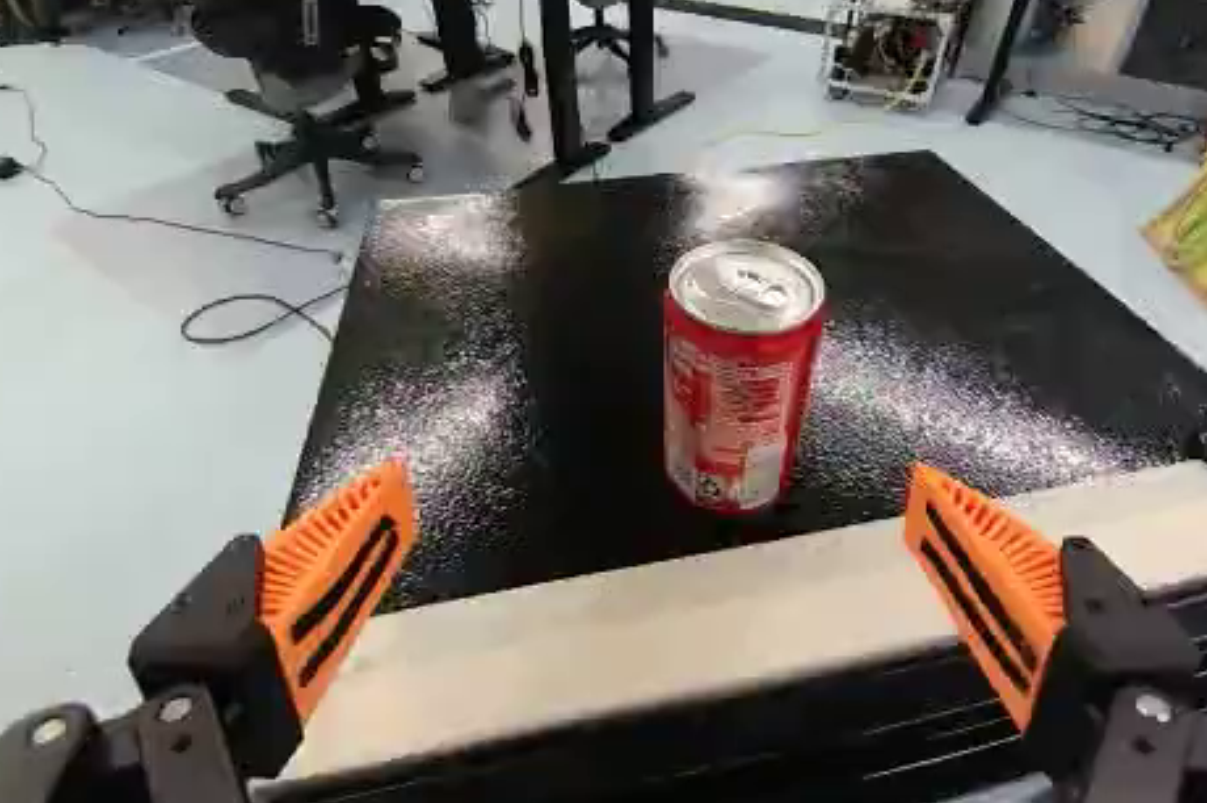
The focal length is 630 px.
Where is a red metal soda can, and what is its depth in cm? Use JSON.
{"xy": [736, 384], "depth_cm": 21.9}
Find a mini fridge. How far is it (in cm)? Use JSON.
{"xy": [557, 321], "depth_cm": 37.7}
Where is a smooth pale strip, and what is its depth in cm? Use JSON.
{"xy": [610, 631], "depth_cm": 23.3}
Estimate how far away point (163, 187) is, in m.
2.175
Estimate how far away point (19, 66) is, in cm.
320.9
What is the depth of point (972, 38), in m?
2.962
